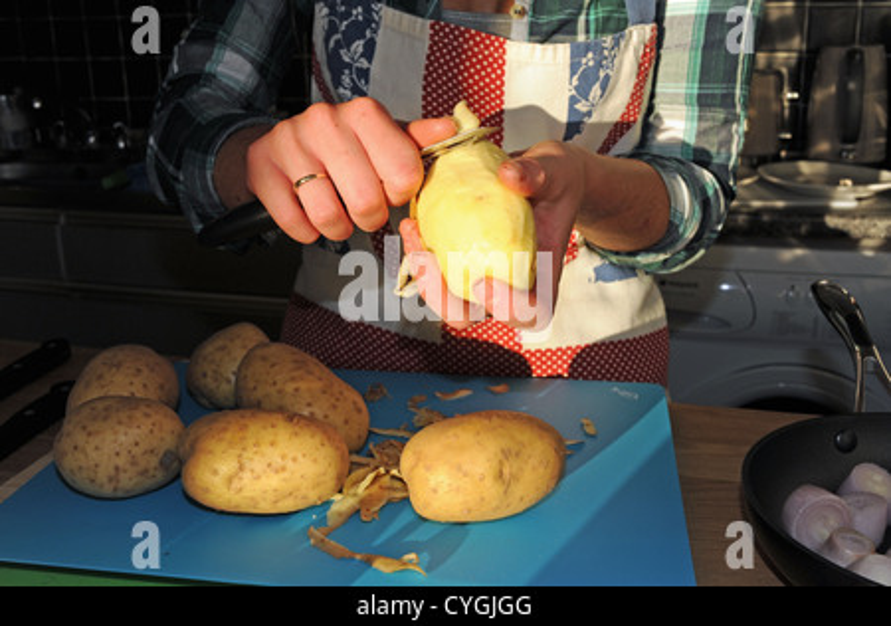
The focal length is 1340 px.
To fit around the chopped onion in pan seen at x=814, y=516, the fingers should spread 38 mm.
For the raw potato seen at x=476, y=216, the width is 64 mm.
From the viewpoint of this photo, the raw potato seen at x=476, y=216 is 765 mm away.
The distance between the lens and the chopped onion in pan seen at x=814, y=516 is 746 mm.
